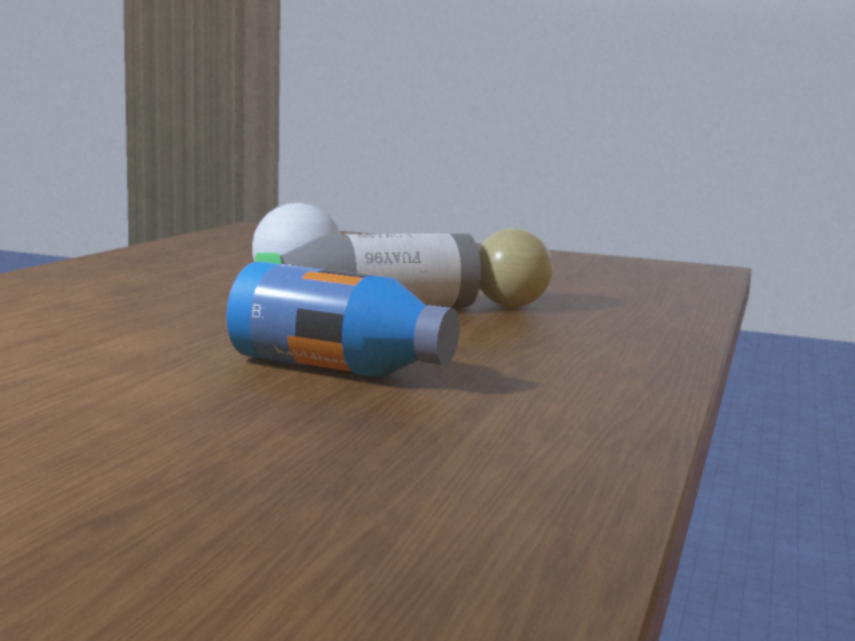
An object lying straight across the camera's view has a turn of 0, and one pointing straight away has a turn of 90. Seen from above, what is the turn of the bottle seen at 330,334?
approx. 24°
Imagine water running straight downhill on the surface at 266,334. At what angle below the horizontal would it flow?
approx. 76°
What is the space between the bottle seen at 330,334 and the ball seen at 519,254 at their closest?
approx. 16cm
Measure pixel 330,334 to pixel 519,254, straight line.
approx. 23cm
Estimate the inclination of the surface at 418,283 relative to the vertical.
approx. 9°
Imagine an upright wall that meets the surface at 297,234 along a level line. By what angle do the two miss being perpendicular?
approx. 63°
